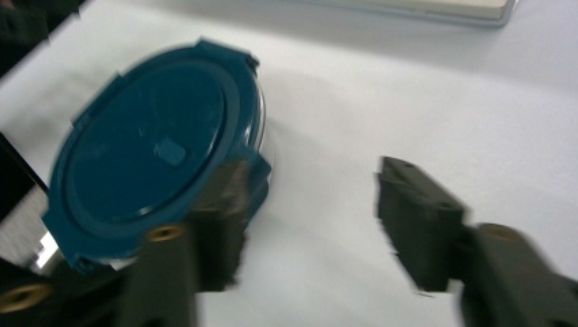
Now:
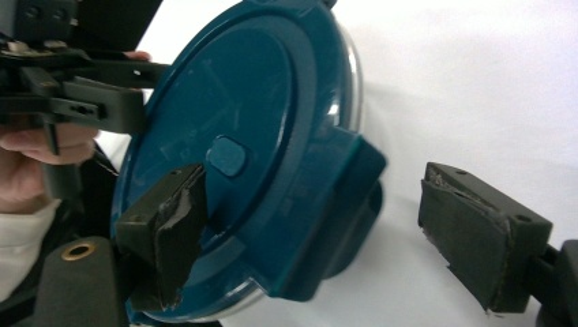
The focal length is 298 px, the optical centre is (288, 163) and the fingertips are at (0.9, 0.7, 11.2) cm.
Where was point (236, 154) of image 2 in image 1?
[179, 153]
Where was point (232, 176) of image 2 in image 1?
[175, 167]
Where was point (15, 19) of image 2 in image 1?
out of view
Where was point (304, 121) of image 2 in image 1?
[228, 137]
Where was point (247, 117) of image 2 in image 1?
[187, 130]
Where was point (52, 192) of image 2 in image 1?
out of view
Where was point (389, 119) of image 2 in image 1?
[281, 145]
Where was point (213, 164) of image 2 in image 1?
[160, 157]
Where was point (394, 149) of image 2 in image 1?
[282, 165]
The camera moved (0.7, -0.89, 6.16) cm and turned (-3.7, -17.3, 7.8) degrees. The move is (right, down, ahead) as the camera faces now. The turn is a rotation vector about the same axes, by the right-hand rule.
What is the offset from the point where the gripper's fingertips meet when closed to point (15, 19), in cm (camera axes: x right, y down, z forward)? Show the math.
In image 1: out of view, so can't triangulate
Estimated depth ≈ 18.1 cm
Right of the camera = (x - centre x) * depth / focal length = (15 - 288) * 18.1 / 298 = -16.6 cm
Down from the camera = (y - centre y) * depth / focal length = (19 - 163) * 18.1 / 298 = -8.7 cm
Offset = (right, down, depth) - fingertips = (-16.6, -8.7, 18.1) - (0.9, 0.7, 11.2) = (-17.5, -9.4, 6.9) cm
Between the fingers? no
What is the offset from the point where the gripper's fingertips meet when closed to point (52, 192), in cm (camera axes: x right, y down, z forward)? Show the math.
In image 1: out of view, so can't triangulate
Estimated depth ≈ 21.3 cm
Right of the camera ≈ -17.1 cm
Down from the camera ≈ 2.2 cm
Offset = (right, down, depth) - fingertips = (-17.1, 2.2, 21.3) - (0.9, 0.7, 11.2) = (-18.0, 1.5, 10.1) cm
Between the fingers? no
